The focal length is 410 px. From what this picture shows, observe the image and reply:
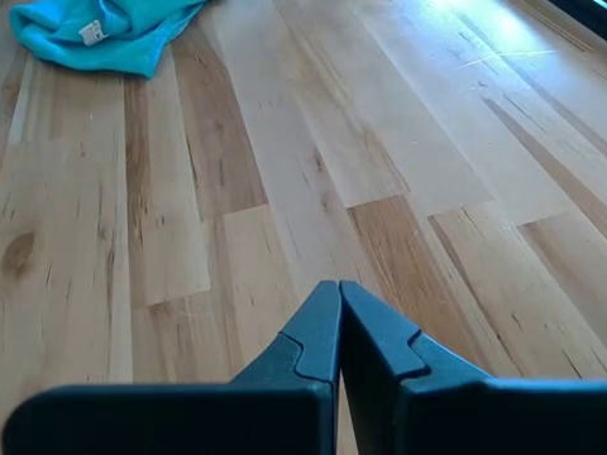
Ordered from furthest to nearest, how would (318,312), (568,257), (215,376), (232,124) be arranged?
(232,124) > (568,257) > (215,376) > (318,312)

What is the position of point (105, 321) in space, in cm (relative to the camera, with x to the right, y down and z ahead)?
(-10.4, 4.9, 21.5)

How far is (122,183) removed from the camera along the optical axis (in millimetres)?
275

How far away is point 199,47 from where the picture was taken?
1.232 ft

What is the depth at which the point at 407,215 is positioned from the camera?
247 millimetres

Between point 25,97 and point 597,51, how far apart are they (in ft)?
1.576

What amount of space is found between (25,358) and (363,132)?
0.800 ft

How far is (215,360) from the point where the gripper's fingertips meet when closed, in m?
0.115

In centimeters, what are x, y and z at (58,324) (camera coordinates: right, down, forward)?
(-12.9, 5.1, 21.5)

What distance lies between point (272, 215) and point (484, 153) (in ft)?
0.490

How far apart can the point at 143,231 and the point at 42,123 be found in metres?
0.153

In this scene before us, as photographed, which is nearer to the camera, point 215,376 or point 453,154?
point 215,376

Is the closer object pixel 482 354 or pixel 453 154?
pixel 482 354

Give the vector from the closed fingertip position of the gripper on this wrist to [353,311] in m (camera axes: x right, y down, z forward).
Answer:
(0.000, -0.001, -0.024)

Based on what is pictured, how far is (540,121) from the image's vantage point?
29.2 centimetres

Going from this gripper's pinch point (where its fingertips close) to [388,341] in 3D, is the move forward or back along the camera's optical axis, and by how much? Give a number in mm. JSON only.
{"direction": "back", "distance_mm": 38}

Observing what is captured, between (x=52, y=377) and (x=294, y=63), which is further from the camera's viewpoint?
(x=294, y=63)

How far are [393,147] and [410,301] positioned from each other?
0.385ft

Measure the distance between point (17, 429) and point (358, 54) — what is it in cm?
37.0

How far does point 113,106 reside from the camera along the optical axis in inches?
12.87

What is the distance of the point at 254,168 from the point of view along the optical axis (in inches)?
10.92

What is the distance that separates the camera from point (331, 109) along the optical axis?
0.312m

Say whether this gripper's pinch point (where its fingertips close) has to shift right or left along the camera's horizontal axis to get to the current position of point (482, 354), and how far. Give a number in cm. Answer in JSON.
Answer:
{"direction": "right", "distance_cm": 7.5}

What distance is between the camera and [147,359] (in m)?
0.201

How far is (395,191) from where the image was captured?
0.260 meters

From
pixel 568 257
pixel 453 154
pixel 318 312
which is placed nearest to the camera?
pixel 318 312

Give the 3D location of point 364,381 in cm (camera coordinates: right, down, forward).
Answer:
(1.2, 2.9, 7.7)
